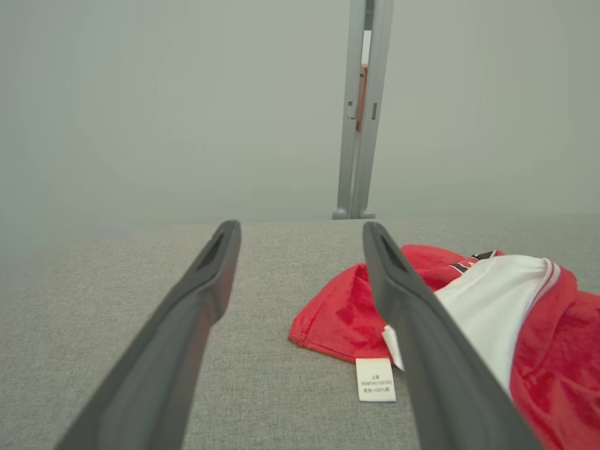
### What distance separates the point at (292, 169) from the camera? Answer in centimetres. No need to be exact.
approx. 72 centimetres

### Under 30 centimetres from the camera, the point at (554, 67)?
no

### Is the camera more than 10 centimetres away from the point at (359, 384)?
yes

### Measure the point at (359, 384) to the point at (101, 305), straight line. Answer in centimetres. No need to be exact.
approx. 25 centimetres

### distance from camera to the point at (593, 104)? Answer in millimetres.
approx. 686 millimetres

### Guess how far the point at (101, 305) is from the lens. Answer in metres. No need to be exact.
approx. 0.30 metres

